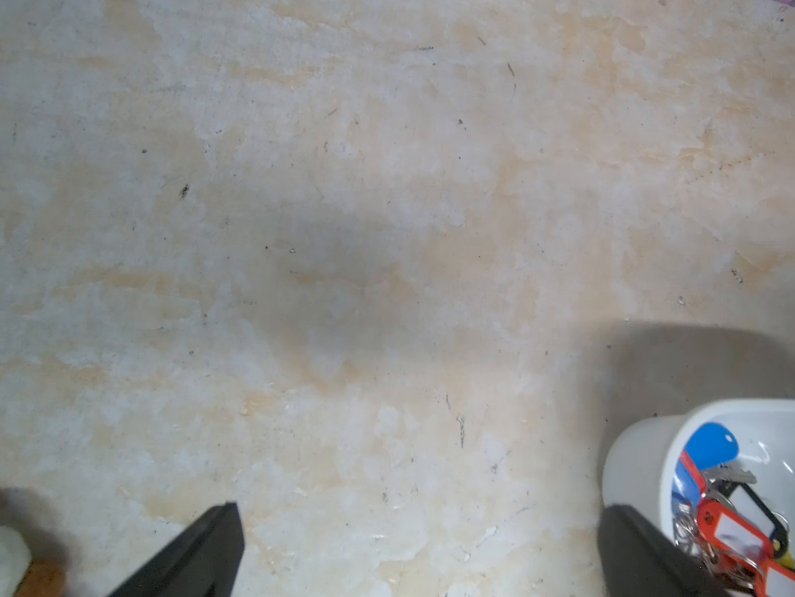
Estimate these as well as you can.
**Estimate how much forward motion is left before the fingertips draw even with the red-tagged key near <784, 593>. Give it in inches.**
2.2

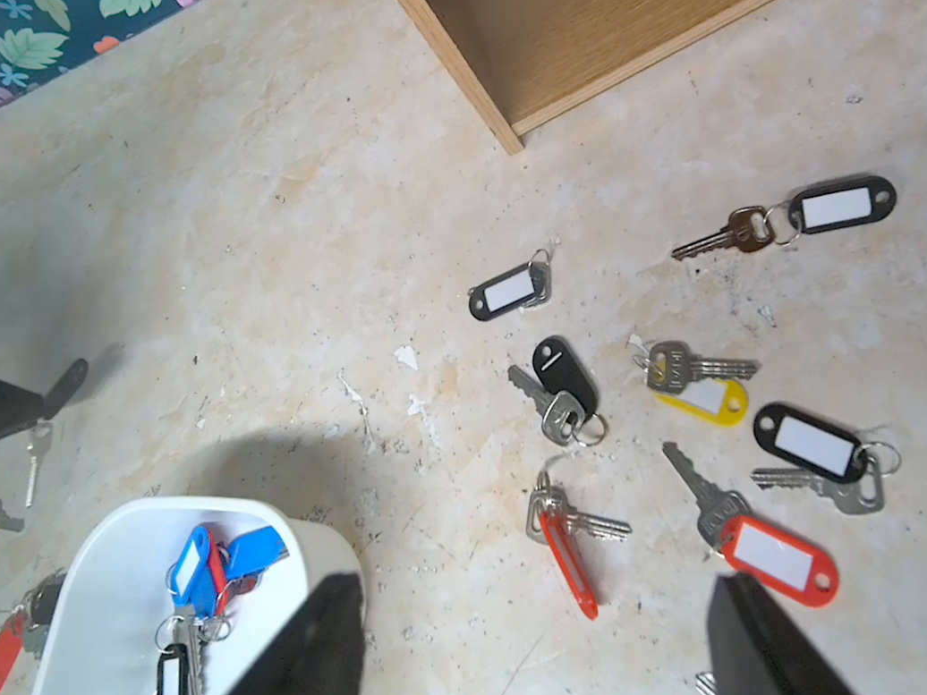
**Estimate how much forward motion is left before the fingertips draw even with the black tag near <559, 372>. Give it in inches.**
8.1

